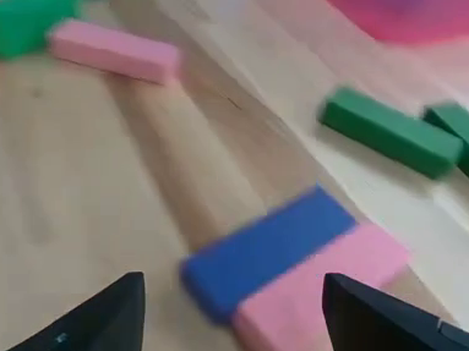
Input: If a caption for this image read 'the pink block located at <107, 49> is on the left, the green block located at <407, 140> is on the right', would the caption contain an error?
[A] yes
[B] no
Output: B
Input: Panning a tight window horizontally from the pink block located at <107, 49> toward the green block located at <407, 140>: is that a pan to the left or right?
[A] right
[B] left
Output: A
